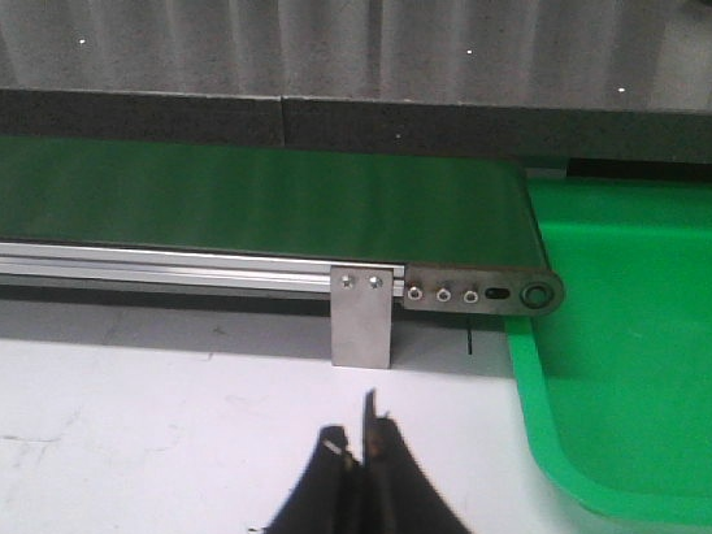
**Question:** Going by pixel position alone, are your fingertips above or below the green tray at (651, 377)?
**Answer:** In the shot, the fingertips are below the green tray at (651, 377).

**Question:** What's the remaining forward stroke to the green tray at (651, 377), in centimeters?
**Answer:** About 22.8 centimeters along the axis.

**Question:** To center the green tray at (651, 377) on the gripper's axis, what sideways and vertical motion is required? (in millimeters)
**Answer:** Move the gripper 166 millimeters right and 99 millimeters down.

